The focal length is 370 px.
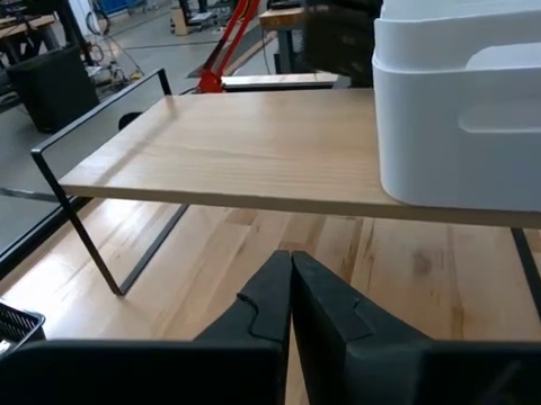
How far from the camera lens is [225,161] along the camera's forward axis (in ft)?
0.957

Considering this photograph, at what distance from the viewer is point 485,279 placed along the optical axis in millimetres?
342

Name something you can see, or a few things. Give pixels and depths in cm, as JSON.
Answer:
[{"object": "shelf", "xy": [238, 152], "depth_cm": 30.1}]

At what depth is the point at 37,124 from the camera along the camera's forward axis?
10.423 feet

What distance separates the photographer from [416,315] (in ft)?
1.056

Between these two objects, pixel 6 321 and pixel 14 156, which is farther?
pixel 14 156

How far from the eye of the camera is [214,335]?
58 millimetres

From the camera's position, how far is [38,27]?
3.395m

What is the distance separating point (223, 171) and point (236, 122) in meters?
0.085

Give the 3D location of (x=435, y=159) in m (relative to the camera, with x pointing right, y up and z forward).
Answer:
(0.089, 0.023, 0.200)

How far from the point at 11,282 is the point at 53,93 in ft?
10.600

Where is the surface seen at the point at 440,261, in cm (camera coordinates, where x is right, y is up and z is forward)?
(16.9, -5.9, 36.6)

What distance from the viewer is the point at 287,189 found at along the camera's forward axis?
0.252 metres

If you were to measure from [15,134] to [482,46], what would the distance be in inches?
153.81

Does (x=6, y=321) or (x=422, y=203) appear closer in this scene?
(x=422, y=203)

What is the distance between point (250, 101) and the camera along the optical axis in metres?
0.383

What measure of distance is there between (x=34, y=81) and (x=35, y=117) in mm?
360

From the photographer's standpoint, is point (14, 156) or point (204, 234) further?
point (14, 156)
